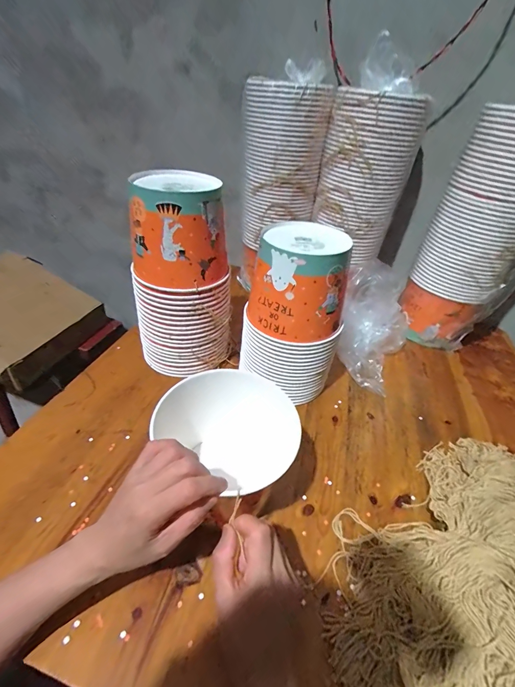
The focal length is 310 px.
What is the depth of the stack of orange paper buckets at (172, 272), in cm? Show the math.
Opposite edges: (176, 169), (185, 377)
Real size: about 35.1 cm
Size in the image = sqrt((185 - 176)^2 + (377 - 169)^2) = 208 px
Distance = focal length * real size / size in the image = 310 * 35.1 / 208 = 52.3 cm
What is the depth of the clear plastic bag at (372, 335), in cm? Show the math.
Opposite edges: (384, 263), (364, 388)
Real size: about 25.3 cm
Size in the image = sqrt((384 - 364)^2 + (388 - 263)^2) = 127 px
Distance = focal length * real size / size in the image = 310 * 25.3 / 127 = 61.8 cm
